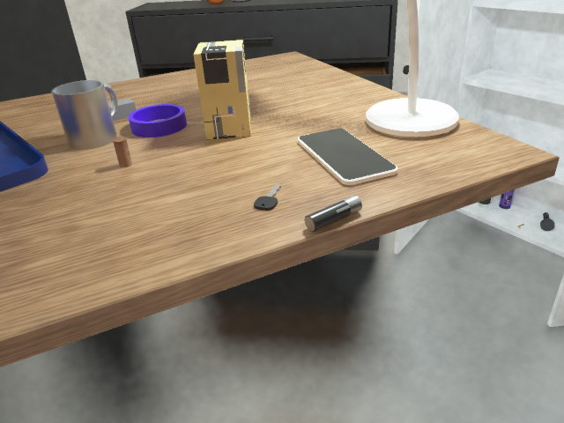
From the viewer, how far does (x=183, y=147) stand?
69.3 centimetres

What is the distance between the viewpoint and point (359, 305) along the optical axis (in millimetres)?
1504

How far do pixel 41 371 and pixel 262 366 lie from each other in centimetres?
64.3

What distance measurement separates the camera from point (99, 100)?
69.0cm

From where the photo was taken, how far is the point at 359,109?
788 mm

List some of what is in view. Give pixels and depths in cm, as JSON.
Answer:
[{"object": "battery", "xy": [333, 213], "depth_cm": 48.3}, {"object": "key", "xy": [268, 200], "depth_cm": 53.6}]

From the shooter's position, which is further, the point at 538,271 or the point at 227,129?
the point at 538,271

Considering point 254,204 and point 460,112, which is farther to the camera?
point 460,112

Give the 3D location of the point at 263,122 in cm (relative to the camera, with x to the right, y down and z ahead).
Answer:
(-3.1, -14.5, 76.1)

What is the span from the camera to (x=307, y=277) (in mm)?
1639

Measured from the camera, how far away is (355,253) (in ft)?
5.71

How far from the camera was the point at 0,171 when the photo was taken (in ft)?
2.14

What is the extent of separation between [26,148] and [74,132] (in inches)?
3.03

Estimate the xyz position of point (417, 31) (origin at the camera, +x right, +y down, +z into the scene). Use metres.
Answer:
(0.190, -0.253, 0.652)

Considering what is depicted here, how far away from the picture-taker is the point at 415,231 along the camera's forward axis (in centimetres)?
180.7

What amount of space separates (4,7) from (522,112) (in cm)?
177.7

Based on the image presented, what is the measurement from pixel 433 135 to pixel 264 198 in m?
0.28
